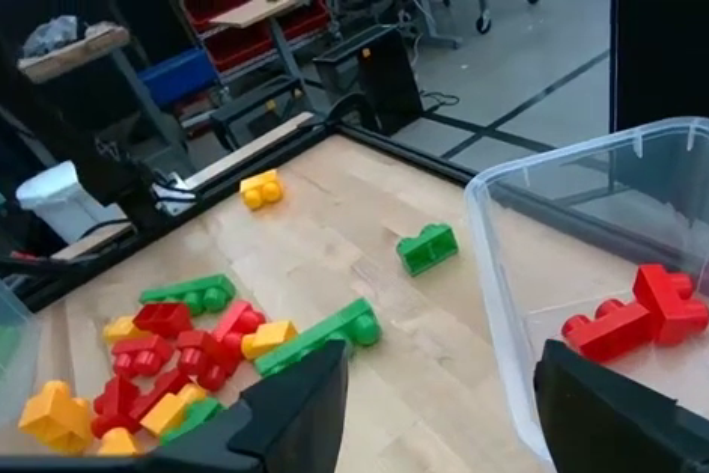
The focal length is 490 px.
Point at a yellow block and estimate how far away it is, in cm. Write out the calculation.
Position in the image: (274, 332)
Edges: (243, 351), (291, 323)
Span in the image = sqrt((291 - 243)**2 + (351 - 323)**2) = 56 px
Real span ~ 6.0 cm
Depth = focal length * real span / span in the image = 490 * 6.0 / 56 = 52.5 cm
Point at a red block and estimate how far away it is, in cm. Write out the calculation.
Position in the image: (663, 288)
Edges: (654, 264), (687, 337)
Span in the image = sqrt((687 - 654)**2 + (337 - 264)**2) = 80 px
Real span ~ 6.5 cm
Depth = focal length * real span / span in the image = 490 * 6.5 / 80 = 39.8 cm
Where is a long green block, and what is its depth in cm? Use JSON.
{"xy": [208, 292], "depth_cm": 60.8}
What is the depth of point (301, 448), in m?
0.070
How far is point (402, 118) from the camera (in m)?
3.015
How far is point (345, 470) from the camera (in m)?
0.399
